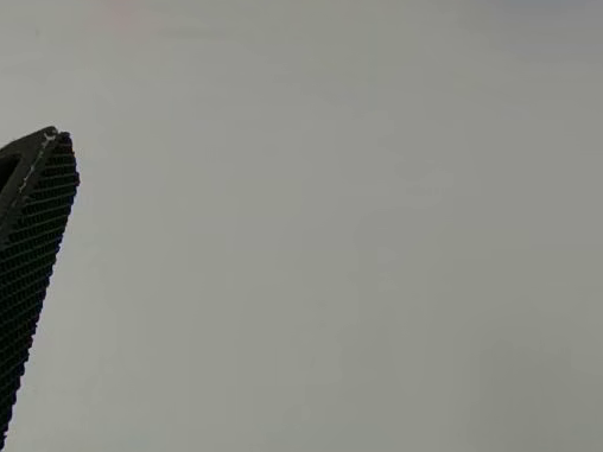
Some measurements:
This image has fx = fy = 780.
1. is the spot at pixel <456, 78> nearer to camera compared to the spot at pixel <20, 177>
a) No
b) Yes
a) No
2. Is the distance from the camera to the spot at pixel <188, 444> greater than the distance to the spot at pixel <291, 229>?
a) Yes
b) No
b) No
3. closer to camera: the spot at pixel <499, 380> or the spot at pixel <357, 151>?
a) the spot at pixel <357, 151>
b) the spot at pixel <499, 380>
b) the spot at pixel <499, 380>
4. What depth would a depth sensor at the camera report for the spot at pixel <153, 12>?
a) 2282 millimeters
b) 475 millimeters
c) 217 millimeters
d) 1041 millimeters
b) 475 millimeters
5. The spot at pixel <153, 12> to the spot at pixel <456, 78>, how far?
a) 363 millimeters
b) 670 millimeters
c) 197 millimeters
c) 197 millimeters
